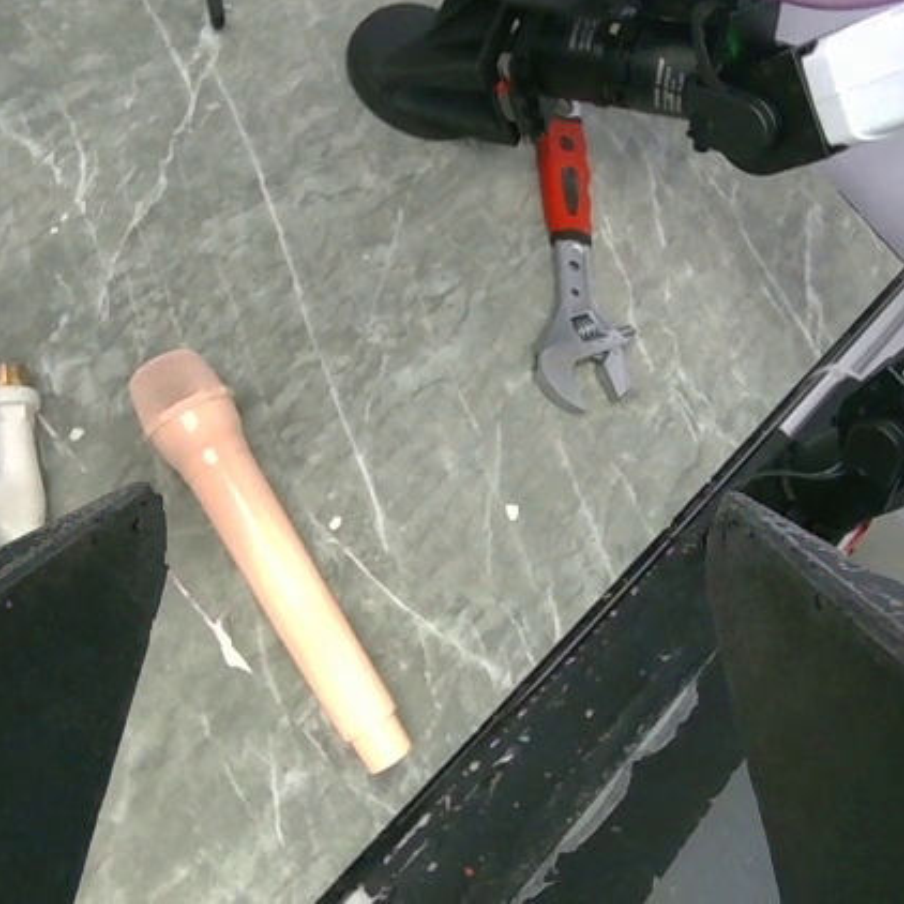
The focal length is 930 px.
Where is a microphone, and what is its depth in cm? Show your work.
Position in the image: (183, 399)
Edge pixels: (154, 360), (405, 751)
Span in pixels = sqrt((405 - 154)^2 + (751 - 360)^2) = 465 px
True span ≈ 23.1 cm
Distance from the camera = focal length * true span / span in pixels = 930 * 23.1 / 465 = 46.2 cm
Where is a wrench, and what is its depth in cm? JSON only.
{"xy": [579, 337], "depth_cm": 59.7}
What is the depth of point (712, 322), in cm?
66.1
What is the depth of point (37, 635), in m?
0.103
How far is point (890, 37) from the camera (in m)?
0.425
